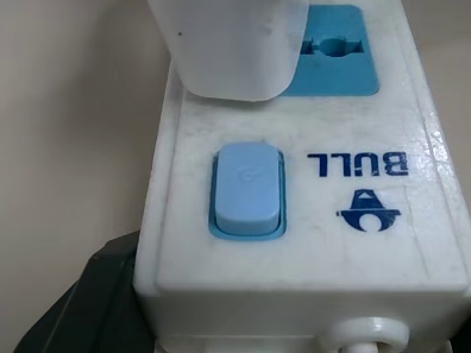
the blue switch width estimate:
1.3 cm
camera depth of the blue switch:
8.1 cm
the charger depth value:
7.2 cm
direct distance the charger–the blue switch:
3.0 cm
